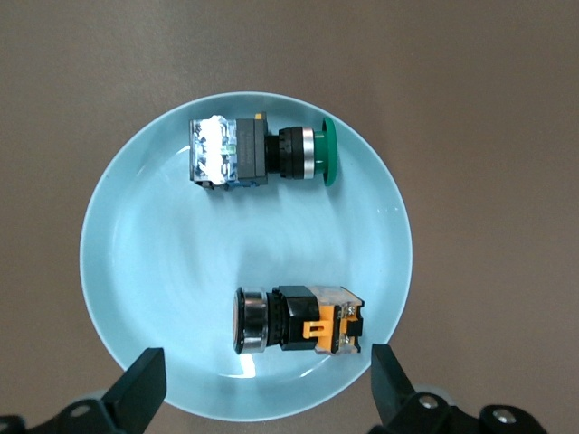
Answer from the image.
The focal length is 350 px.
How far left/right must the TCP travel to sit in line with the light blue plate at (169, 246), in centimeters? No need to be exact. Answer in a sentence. Seen from the wrist camera, the light blue plate at (169, 246) is offset from the fingertips by 6 centimeters to the left.
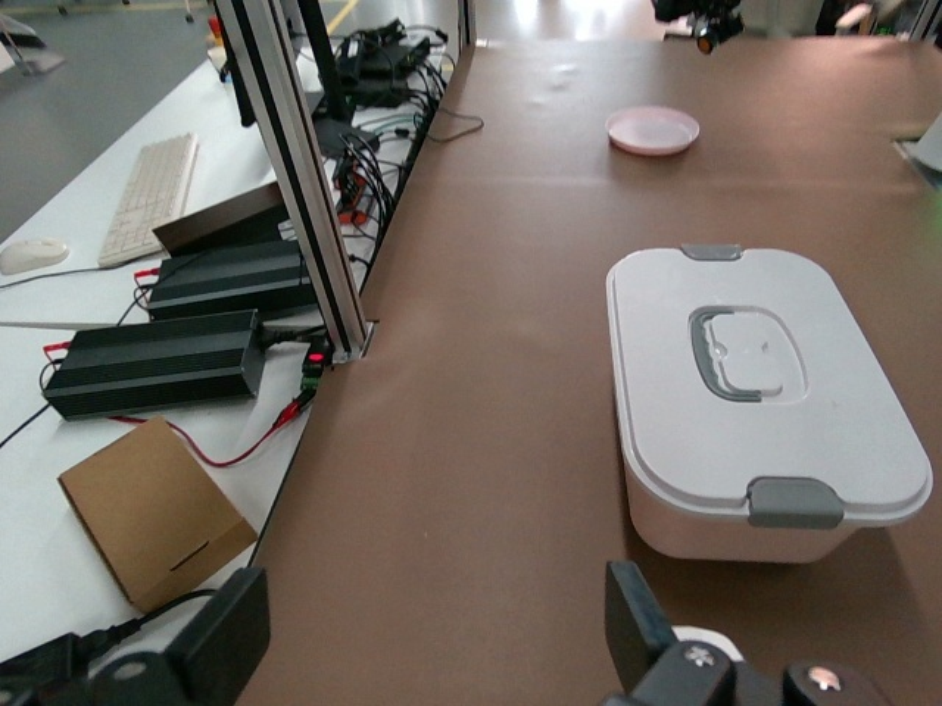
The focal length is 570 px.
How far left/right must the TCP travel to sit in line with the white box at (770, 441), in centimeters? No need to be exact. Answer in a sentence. Seen from the wrist camera, the white box at (770, 441) is offset from the fingertips by 25 centimeters to the right.
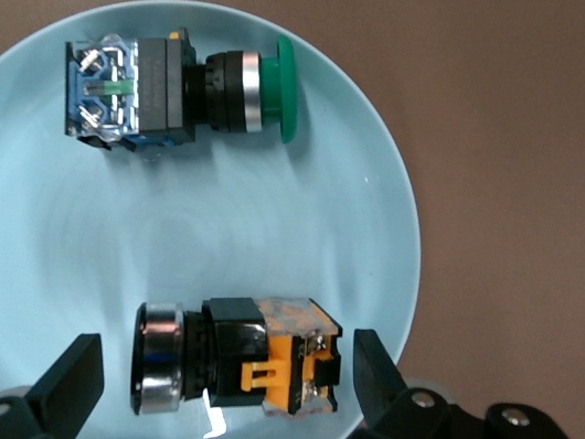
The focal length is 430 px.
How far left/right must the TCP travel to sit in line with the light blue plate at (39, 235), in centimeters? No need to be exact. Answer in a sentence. Seen from the wrist camera, the light blue plate at (39, 235) is offset from the fingertips by 8 centimeters to the left.
